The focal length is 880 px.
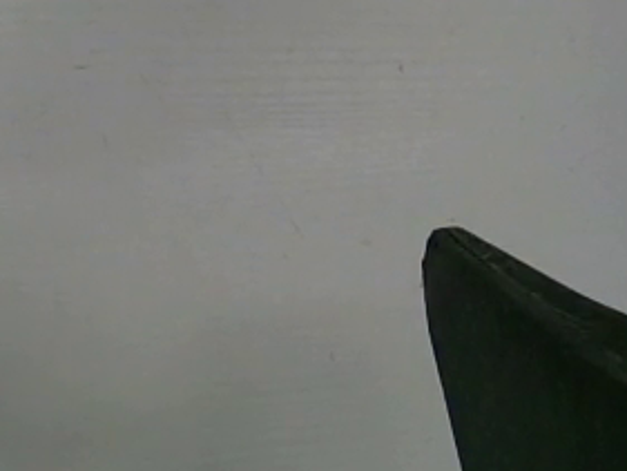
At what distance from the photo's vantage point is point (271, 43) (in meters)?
0.278

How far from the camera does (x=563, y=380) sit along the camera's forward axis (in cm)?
10.2

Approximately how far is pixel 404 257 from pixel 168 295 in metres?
0.084

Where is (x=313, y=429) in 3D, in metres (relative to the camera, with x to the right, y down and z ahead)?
(-0.001, 0.063, 0.297)

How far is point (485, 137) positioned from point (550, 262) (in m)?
0.052

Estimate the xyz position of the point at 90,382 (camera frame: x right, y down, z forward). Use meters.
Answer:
(-0.068, 0.044, 0.263)

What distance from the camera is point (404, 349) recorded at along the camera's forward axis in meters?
0.308

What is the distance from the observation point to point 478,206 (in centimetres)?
31.6

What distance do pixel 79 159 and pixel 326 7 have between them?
9.6 cm

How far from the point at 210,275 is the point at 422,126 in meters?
0.090

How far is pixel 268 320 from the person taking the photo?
286 millimetres

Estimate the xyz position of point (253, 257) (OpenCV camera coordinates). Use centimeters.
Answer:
(-2.0, 0.7, 28.2)

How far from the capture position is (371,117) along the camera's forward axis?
0.295 m

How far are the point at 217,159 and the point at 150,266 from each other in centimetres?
4.0

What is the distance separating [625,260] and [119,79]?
201mm

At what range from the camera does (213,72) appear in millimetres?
270

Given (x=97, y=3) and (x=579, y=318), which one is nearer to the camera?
(x=579, y=318)

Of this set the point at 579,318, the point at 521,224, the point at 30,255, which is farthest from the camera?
the point at 521,224

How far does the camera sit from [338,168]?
0.957 ft

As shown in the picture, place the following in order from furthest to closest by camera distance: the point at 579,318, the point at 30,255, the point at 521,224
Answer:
1. the point at 521,224
2. the point at 30,255
3. the point at 579,318

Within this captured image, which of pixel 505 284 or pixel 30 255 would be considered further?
pixel 30 255

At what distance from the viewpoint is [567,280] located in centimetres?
33.5
